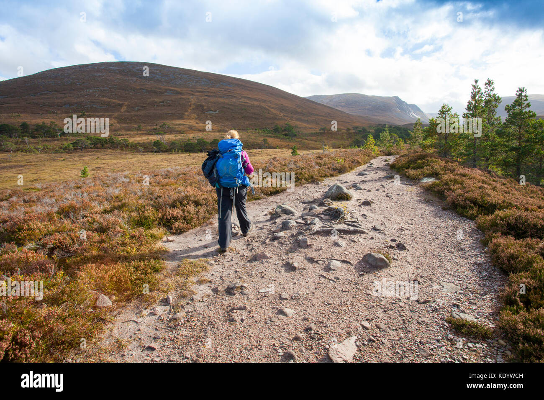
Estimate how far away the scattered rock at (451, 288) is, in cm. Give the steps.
Opposite edges: (440, 284), (460, 288)
Actual size ~ 37.6 cm
Size in the image = sqrt((460 - 440)**2 + (288 - 284)**2) = 20 px
Focal length ~ 220 px
Depth = focal length * actual size / size in the image = 220 * 37.6 / 20 = 413.6 cm
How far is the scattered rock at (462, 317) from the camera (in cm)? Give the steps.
Opposite edges: (451, 314), (476, 319)
Actual size ~ 39.9 cm
Size in the image = sqrt((476 - 451)**2 + (319 - 314)**2) = 25 px
Depth = focal length * actual size / size in the image = 220 * 39.9 / 25 = 351.1 cm
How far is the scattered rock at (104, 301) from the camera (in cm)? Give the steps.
Opposite edges: (95, 303), (112, 303)
Actual size ~ 29.4 cm
Size in the image = 112 - 95 = 17 px
Depth = focal length * actual size / size in the image = 220 * 29.4 / 17 = 380.5 cm
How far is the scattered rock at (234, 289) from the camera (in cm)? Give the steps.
Opposite edges: (226, 294), (239, 283)
Actual size ~ 34.3 cm
Size in the image = sqrt((239 - 226)**2 + (294 - 283)**2) = 17 px
Depth = focal length * actual size / size in the image = 220 * 34.3 / 17 = 443.9 cm
